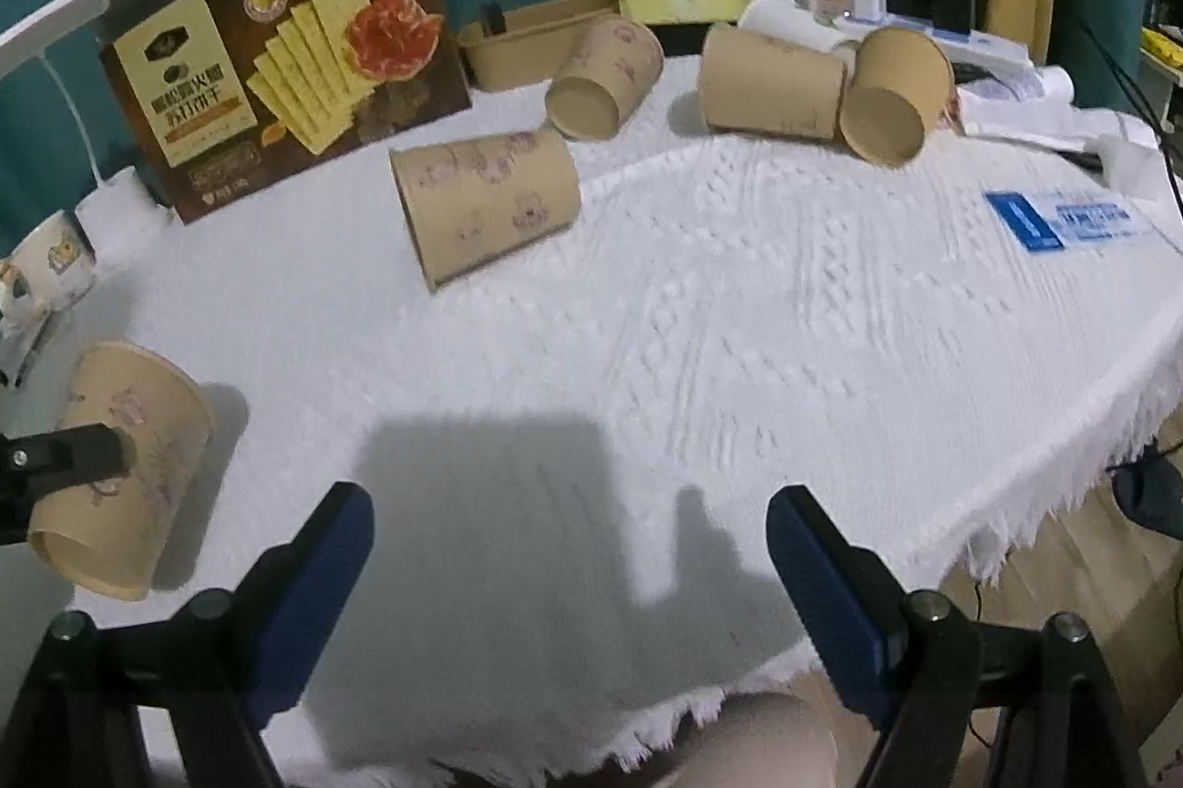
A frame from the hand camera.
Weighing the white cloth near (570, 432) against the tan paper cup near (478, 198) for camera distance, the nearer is the white cloth.
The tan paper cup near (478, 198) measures 5.8 centimeters across.
